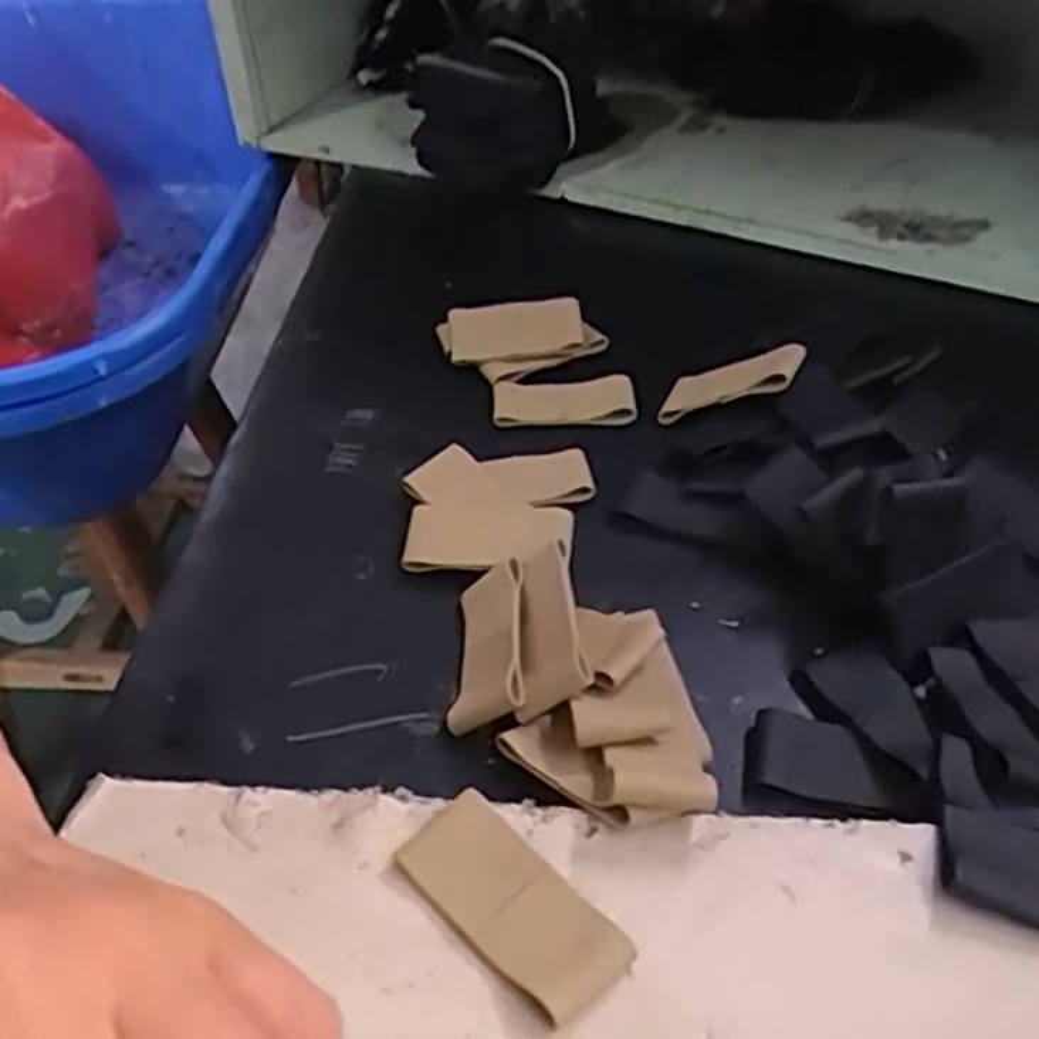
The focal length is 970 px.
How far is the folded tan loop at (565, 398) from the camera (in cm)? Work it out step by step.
Edges: (492, 403), (635, 400)
Physical size ≈ 6.3 cm
Size in pixels = √((635 - 492)² + (403 - 400)²) = 143 px
Distance = focal length × physical size / size in pixels = 970 × 6.3 / 143 = 42.7 cm
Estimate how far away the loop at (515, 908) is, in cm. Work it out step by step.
Edges: (425, 823), (603, 995)
Physical size ≈ 6.2 cm
Size in pixels = √((603 - 425)² + (995 - 823)²) = 248 px
Distance = focal length × physical size / size in pixels = 970 × 6.2 / 248 = 24.2 cm
